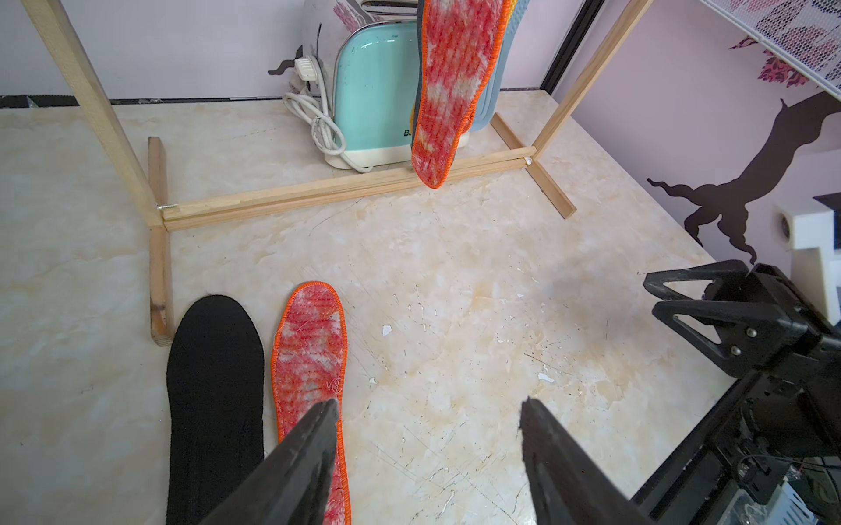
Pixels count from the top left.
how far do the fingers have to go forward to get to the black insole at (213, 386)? 0.127 m
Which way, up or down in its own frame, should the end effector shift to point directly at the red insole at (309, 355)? down
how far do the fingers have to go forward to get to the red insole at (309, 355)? 0.165 m
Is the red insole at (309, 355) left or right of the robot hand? left
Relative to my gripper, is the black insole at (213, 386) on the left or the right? left
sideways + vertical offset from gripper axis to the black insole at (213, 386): left 0.195 m and down 0.139 m
